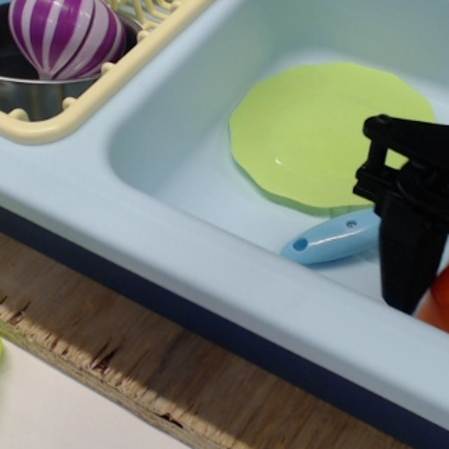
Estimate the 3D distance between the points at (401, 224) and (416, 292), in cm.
3.7
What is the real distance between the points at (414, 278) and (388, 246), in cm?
1.7
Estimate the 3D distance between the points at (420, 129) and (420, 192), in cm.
2.1
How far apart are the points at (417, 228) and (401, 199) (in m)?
0.011
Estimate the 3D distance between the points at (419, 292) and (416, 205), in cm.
4.8
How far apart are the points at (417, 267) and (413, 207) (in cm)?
2.7
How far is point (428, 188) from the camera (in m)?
0.275
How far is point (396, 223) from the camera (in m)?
0.275
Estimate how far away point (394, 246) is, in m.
0.281
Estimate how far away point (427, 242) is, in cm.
28.4
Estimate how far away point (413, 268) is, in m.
0.281
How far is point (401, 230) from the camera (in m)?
0.276
